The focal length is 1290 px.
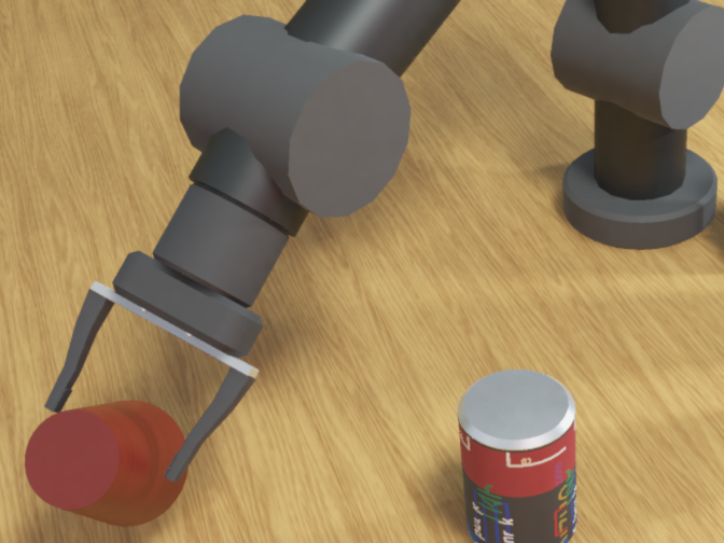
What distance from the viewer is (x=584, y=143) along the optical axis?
126.3cm

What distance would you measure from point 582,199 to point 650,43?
6.53 inches

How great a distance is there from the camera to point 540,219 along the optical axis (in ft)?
3.83

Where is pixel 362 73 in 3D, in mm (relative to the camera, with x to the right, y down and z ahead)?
(0, -121, 792)

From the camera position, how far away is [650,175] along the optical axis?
1095mm

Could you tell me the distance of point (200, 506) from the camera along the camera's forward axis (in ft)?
3.02

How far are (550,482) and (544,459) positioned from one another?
22mm

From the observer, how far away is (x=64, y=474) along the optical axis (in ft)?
2.55

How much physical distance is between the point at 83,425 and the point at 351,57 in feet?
0.90

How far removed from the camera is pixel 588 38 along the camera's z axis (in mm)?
1045

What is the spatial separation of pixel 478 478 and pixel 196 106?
11.76 inches

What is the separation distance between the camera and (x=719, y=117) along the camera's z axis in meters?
1.28

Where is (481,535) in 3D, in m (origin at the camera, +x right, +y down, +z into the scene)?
(0.078, 0.174, 0.846)

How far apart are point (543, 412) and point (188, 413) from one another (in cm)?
32.1

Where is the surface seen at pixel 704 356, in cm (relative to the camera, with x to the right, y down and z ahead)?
(26.5, 6.5, 99.1)

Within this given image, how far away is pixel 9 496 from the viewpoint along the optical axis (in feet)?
3.12

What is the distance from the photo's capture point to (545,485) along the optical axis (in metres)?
0.80

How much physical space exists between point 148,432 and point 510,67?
0.73 metres
